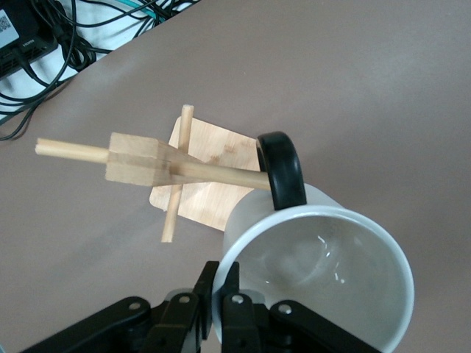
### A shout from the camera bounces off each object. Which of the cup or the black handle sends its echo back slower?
the cup

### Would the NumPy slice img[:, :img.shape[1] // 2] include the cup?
no

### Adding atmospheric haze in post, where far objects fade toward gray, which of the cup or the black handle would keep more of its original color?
the black handle

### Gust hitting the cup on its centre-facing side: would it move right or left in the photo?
right

